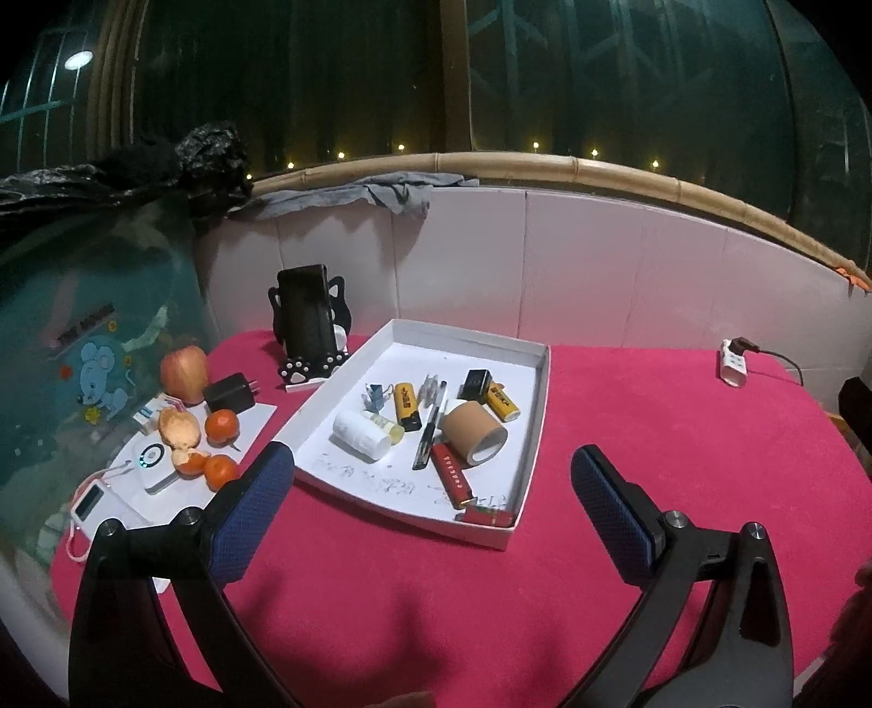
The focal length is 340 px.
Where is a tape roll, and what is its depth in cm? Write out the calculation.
Position in the image: (470, 428)
Endpoints: (454, 448), (492, 415)
Size in the image = sqrt((492 - 454)^2 + (448 - 415)^2) = 50 px
Real size: about 4.9 cm
Depth = focal length * real size / size in the image = 340 * 4.9 / 50 = 33.3 cm
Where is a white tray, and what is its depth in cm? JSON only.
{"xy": [407, 350], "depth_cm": 52.4}
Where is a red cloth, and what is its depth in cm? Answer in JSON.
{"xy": [364, 608], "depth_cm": 20.4}
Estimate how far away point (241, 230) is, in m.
0.481
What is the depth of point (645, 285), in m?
0.462
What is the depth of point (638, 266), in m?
0.449
